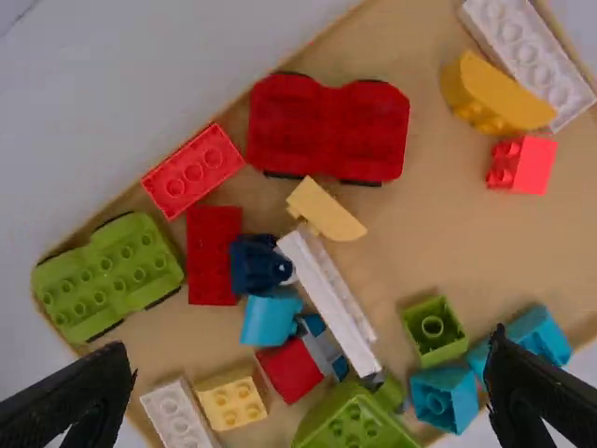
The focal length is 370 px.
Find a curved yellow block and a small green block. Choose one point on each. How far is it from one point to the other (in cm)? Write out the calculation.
Curved yellow block: pixel (328, 218), depth ≈ 21.8 cm
Small green block: pixel (436, 331), depth ≈ 23.5 cm
Offset across the image ≈ 10.1 cm
Depth offset = 23.5 − 21.8 = 1.7 cm
Distance = √(offset across the image² + depth offset²) = √(10.1² + 1.7²) = 10.2 cm
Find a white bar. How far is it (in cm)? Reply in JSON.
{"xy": [508, 30], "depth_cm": 21.7}
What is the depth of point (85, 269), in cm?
23.6
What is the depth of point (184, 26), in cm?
23.9
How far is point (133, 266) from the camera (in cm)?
23.1
